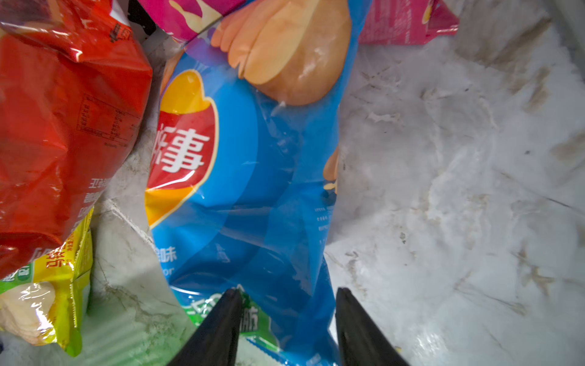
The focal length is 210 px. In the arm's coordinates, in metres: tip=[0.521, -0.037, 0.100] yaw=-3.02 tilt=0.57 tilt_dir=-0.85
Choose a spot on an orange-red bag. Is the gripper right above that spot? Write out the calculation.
Orange-red bag: at (62, 126)
Going straight down, the gripper lands at: (289, 298)
Error right in the image ≈ -0.157 m
Error up in the image ≈ 0.084 m
Image right, in the arm's axes = (cos(yaw), sin(yaw)) = (cos(-3.02), sin(-3.02)) = (-0.993, -0.121)
Image up, in the arm's axes = (-sin(yaw), cos(yaw)) = (0.121, -0.993)
Move = error right × image right + error up × image up = -0.157 × (-0.993, -0.121) + 0.084 × (0.121, -0.993) = (0.166, -0.064) m
New position = tip + move = (0.521, -0.037) + (0.166, -0.064) = (0.687, -0.101) m
Length of the move = √(0.166² + (-0.064)²) = 0.178 m
Lined up (within 0.02 m)? 0.178 ≥ 0.02, so no
